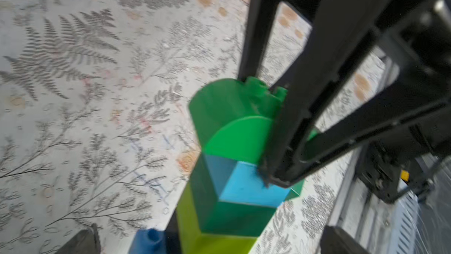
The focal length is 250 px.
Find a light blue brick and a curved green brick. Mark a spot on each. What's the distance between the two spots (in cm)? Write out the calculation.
Light blue brick: pixel (237, 180), depth ≈ 9.8 cm
Curved green brick: pixel (232, 108), depth ≈ 9.1 cm
Gap in the image plane ≈ 2.6 cm
Depth gap = 9.8 − 9.1 = 0.7 cm
Total distance = √(gap in the image plane² + depth gap²) = √(2.6² + 0.7²) = 2.7 cm
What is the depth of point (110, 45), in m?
0.333
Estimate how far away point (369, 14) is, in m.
0.060
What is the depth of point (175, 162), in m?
0.290
